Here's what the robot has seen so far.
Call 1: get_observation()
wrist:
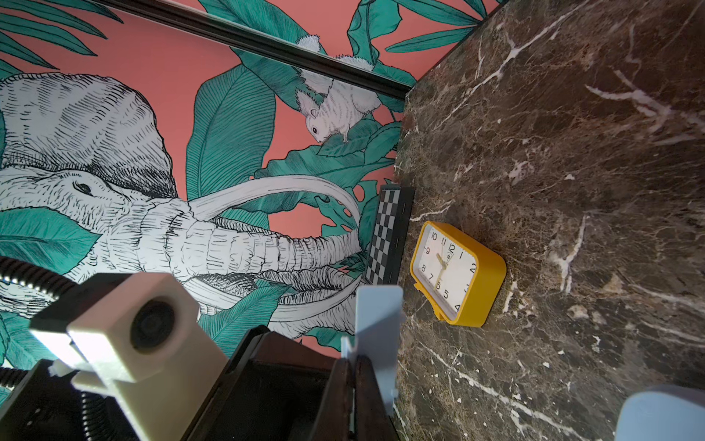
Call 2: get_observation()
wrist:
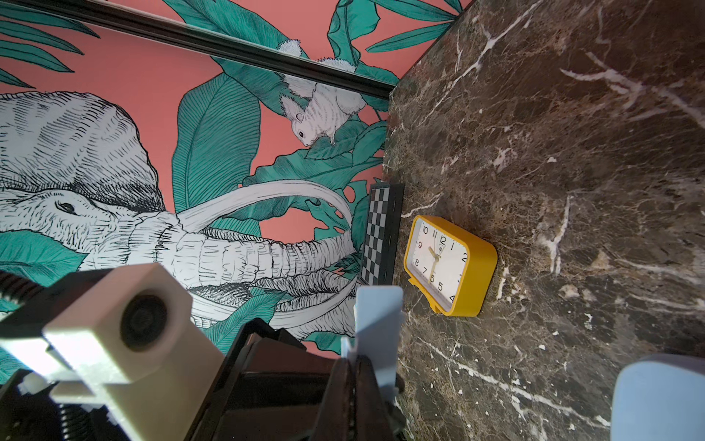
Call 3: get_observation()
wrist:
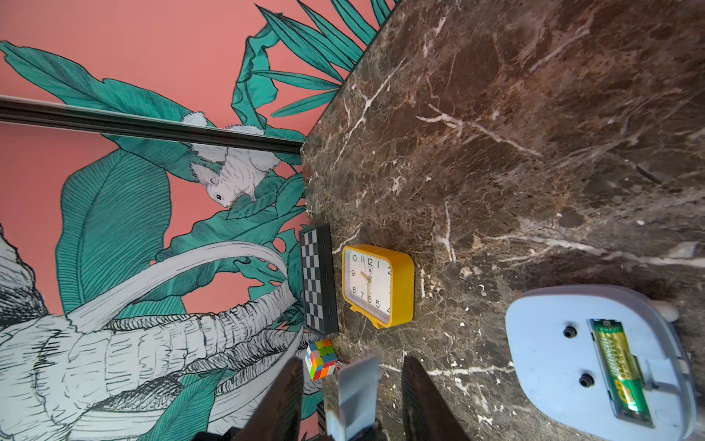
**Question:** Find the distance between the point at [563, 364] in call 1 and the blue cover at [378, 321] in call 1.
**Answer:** Estimated: 251 mm.

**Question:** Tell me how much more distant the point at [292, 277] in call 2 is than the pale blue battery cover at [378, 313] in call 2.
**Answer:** The point at [292, 277] in call 2 is farther by 595 mm.

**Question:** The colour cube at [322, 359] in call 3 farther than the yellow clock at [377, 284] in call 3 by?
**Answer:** Looks like 180 mm.

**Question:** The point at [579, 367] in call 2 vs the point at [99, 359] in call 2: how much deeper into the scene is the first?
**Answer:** Estimated 135 mm.

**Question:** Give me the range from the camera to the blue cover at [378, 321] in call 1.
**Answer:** Close to 91 mm.

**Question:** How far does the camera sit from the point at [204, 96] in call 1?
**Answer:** I'd say 613 mm.

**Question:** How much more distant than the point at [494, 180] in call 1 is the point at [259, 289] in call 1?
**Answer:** It's 331 mm deeper.

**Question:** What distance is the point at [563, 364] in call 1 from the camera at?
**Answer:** 230 mm or so.

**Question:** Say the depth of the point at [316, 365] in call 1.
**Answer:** Around 134 mm.

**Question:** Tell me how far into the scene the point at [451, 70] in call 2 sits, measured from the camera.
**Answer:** Around 426 mm.

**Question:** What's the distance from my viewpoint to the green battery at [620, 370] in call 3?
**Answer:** 157 mm, roughly.

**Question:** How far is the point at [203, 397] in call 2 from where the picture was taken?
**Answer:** Close to 125 mm.

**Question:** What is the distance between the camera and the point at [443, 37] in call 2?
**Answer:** 454 mm from the camera.

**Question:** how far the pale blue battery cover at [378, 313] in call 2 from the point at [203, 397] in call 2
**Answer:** Straight line: 105 mm.

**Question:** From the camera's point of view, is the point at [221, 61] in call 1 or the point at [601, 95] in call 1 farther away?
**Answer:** The point at [221, 61] in call 1 lies farther out.

